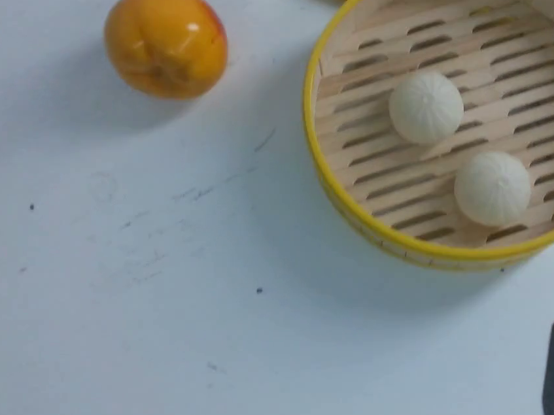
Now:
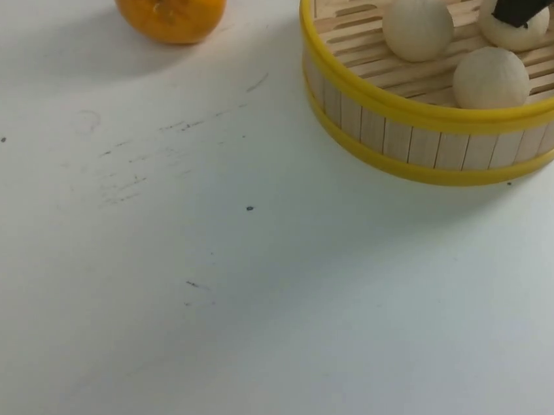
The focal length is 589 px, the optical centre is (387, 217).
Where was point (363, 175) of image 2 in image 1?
[362, 258]
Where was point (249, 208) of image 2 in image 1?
[259, 290]
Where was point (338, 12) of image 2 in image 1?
[346, 66]
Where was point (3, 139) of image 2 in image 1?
[31, 206]
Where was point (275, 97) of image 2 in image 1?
[282, 157]
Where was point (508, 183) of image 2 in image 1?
[501, 270]
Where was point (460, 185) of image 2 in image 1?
[453, 273]
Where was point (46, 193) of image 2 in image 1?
[78, 271]
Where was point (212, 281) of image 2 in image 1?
[225, 369]
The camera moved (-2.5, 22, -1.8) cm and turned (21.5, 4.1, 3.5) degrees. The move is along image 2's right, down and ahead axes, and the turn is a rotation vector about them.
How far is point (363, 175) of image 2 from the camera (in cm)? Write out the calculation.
Same point in image 1: (362, 258)
Lens distortion: small
Corrected for the turn = (362, 258) rotated by (-21.5, -4.1, -3.5) degrees = (324, 502)
Disparity in y = 502 - 175 = 327 px
Pixels from centre = 502 - 217 = 285 px
Depth = (focal length * move down - pixels from centre * move ahead) / disparity = (589 * 22 - 285 * (-1.8)) / 327 = (12958 - (-513)) / 327 = 13471 / 327 = 41.2 cm
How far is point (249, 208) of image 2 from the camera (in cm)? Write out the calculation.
Same point in image 1: (259, 290)
Lens distortion: small
Corrected for the turn = (259, 290) rotated by (-21.5, -4.1, -3.5) degrees = (206, 553)
Disparity in y = 553 - 208 = 345 px
Pixels from centre = 553 - 217 = 336 px
Depth = (focal length * move down - pixels from centre * move ahead) / disparity = (589 * 22 - 336 * (-1.8)) / 345 = (12958 - (-604.8)) / 345 = 13562.8 / 345 = 39.3 cm
